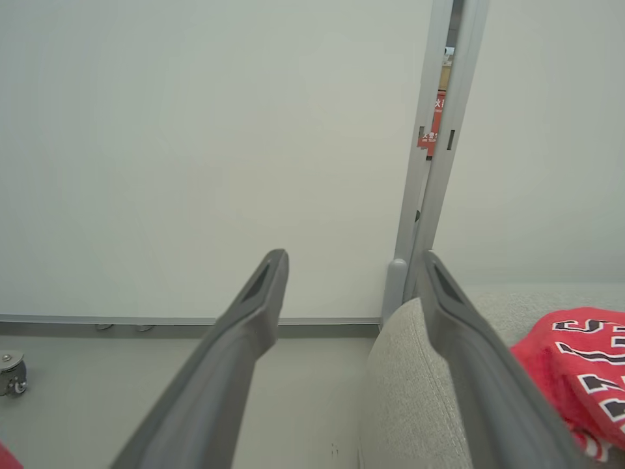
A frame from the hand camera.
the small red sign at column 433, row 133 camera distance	55.1 centimeters.
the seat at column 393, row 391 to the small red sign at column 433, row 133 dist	43.2 centimeters.
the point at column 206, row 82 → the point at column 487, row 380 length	56.0 centimeters.
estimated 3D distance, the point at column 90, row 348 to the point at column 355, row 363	58.4 centimeters.
